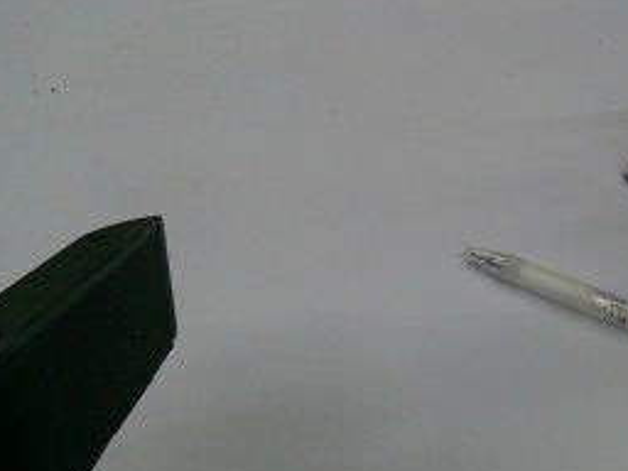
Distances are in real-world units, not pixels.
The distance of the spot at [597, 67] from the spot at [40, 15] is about 34.4cm.
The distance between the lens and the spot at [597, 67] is 33.3cm.
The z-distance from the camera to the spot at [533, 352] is 19.5cm.
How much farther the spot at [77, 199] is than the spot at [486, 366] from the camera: 4.3cm.
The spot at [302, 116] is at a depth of 28.0cm.
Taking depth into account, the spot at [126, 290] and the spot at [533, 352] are 16.2cm apart.
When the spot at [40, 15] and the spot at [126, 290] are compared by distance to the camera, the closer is the spot at [126, 290].
